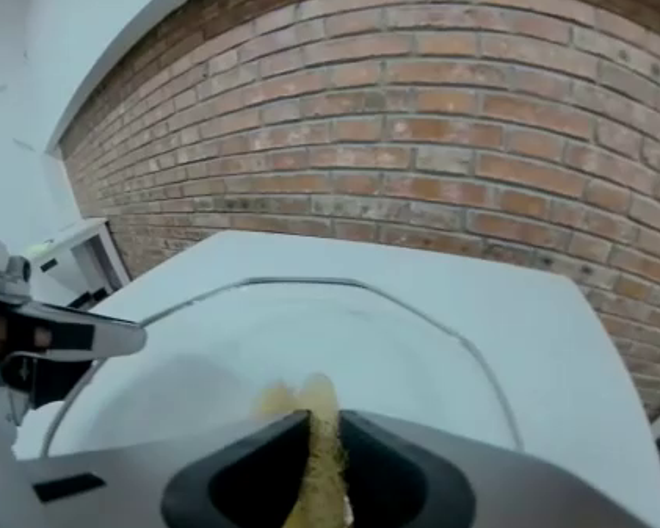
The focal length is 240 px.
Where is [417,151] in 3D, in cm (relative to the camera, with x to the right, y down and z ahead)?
(17.7, -23.2, 45.0)

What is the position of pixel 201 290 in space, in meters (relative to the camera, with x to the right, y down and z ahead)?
(-0.208, 0.040, 0.353)

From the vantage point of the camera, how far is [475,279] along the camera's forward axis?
338mm

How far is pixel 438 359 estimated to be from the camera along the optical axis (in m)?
0.214

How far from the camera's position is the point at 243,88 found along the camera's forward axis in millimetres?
523

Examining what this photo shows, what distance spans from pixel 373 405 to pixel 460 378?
0.291 ft

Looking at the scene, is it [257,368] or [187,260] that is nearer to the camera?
[257,368]

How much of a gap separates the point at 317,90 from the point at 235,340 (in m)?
0.526

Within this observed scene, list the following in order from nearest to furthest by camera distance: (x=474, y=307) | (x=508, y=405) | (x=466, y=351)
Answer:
(x=508, y=405) < (x=466, y=351) < (x=474, y=307)

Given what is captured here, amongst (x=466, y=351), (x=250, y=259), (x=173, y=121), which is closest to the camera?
(x=466, y=351)

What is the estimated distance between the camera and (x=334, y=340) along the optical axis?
0.815 ft

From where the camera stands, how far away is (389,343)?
0.239 meters

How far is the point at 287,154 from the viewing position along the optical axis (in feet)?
1.851

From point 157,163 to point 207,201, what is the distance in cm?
30.6

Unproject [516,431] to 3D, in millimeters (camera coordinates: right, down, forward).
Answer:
(158, 135, 137)

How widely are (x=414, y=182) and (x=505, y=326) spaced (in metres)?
0.342

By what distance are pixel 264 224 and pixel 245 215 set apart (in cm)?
7.3

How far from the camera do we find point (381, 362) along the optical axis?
0.218 m

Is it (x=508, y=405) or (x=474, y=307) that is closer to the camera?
(x=508, y=405)

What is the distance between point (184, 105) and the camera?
0.609 metres

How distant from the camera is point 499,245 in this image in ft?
1.488

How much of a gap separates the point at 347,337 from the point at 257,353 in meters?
0.099
